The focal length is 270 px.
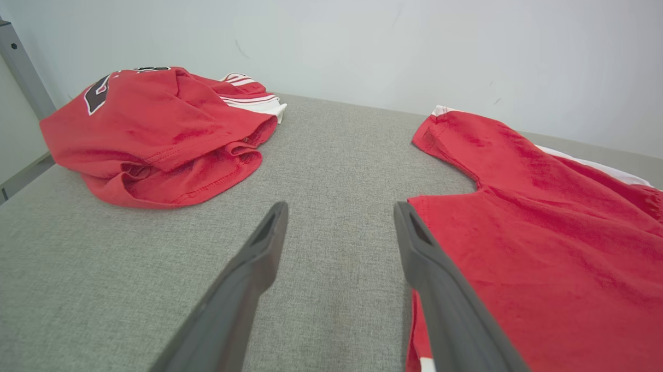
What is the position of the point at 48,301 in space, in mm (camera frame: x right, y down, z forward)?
(-178, 73, 163)

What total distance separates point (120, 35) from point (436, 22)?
633 mm

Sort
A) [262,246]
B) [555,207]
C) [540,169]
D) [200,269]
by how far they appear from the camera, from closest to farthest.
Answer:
1. [262,246]
2. [200,269]
3. [555,207]
4. [540,169]

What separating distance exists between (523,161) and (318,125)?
24.6 cm

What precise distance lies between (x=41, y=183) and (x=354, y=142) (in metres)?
0.307

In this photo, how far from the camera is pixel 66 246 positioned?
7.47 inches

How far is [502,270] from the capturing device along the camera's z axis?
0.661 ft

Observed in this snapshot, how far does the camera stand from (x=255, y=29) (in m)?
0.516

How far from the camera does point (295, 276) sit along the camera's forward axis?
0.613 ft

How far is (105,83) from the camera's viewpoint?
0.278 m

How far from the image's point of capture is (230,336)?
6.0 centimetres

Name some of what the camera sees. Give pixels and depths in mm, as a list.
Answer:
- jersey [158,130]: 244 mm
- garment [562,256]: 214 mm

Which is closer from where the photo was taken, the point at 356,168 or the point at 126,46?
the point at 356,168

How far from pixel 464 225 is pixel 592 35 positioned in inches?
22.11

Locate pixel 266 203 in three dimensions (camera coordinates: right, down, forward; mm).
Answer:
(-54, 15, 228)

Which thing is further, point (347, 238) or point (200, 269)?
point (347, 238)

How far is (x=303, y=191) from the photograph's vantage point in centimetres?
24.2

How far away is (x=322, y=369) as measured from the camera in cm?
15.4
